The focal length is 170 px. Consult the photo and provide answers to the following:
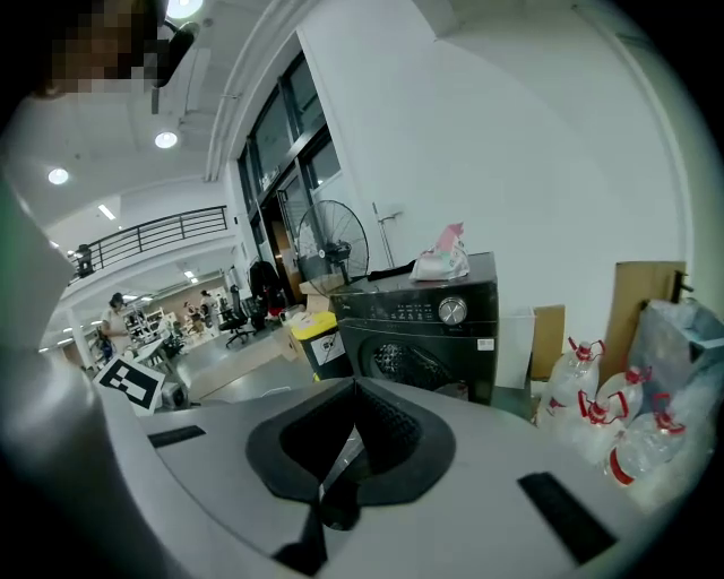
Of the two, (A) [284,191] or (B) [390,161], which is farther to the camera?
(A) [284,191]

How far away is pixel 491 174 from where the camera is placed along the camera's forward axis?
2.199ft

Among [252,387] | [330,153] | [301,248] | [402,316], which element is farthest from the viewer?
[301,248]

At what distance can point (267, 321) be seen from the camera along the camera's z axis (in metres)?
3.419

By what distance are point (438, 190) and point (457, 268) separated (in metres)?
0.797

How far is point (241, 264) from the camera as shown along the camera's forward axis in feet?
12.846

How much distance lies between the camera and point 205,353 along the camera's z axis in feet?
8.855

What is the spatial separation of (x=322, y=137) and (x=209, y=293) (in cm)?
460.4

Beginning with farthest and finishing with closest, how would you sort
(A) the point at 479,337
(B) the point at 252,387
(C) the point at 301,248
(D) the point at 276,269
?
(D) the point at 276,269 > (C) the point at 301,248 > (B) the point at 252,387 > (A) the point at 479,337

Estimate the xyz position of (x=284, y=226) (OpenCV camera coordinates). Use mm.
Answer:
(-1321, -1212, 2814)

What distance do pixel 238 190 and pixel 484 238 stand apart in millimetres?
5012

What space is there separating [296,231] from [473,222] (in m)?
2.354

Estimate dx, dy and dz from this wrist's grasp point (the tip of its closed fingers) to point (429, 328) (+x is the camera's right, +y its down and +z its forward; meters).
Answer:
(0.199, 0.040, 0.326)

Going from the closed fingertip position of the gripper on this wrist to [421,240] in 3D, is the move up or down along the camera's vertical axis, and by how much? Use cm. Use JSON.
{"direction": "up", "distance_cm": 41.5}

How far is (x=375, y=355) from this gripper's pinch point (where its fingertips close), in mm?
595

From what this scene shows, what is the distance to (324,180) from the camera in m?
1.929

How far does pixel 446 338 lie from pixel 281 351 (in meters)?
2.275

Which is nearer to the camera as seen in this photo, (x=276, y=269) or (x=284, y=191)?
(x=284, y=191)

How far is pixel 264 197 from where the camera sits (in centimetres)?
271.1

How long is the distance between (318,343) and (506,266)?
4.339ft

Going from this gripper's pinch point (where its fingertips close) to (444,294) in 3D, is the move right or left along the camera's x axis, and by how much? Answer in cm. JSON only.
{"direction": "right", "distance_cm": 21.4}

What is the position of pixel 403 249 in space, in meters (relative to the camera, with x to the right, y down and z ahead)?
(0.329, -0.323, 1.189)

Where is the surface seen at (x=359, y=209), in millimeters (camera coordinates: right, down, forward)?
(11, -691, 1311)

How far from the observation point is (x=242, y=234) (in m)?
3.460

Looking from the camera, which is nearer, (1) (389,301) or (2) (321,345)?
(1) (389,301)

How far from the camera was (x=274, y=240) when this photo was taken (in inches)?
123.53

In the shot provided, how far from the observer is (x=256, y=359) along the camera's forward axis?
82.73 inches
